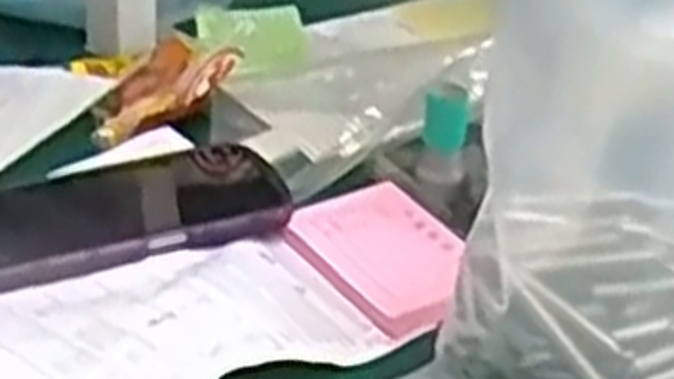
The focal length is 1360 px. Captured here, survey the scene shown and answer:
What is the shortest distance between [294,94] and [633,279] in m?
0.33

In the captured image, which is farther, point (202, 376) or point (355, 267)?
point (355, 267)

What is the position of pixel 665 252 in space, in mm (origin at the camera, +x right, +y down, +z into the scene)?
(124, 24, 510)

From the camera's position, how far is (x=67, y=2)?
825 millimetres

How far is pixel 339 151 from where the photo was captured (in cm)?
71.1

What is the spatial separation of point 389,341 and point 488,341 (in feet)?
0.35

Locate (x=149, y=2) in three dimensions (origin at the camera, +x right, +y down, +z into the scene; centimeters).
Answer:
(-11.4, -11.3, 83.2)

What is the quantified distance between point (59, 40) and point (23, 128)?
0.15 meters

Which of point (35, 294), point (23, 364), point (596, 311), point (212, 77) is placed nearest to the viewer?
point (596, 311)

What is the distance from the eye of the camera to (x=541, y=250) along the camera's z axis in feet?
1.61

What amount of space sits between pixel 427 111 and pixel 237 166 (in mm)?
134

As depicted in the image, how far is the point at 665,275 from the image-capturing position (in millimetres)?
499

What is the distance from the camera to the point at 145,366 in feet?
1.77

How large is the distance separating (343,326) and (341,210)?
82 millimetres

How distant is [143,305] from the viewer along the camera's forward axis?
58.3 cm

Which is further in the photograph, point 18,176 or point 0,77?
point 0,77

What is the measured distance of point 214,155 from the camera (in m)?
0.75

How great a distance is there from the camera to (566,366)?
18.81 inches

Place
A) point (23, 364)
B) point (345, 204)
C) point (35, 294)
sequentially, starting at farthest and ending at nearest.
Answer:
1. point (345, 204)
2. point (35, 294)
3. point (23, 364)

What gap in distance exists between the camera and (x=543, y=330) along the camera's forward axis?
18.73 inches

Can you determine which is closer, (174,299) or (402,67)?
(174,299)

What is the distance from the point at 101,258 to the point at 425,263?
0.15 meters

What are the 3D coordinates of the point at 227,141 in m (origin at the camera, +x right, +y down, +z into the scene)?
(-0.060, -0.026, 0.752)
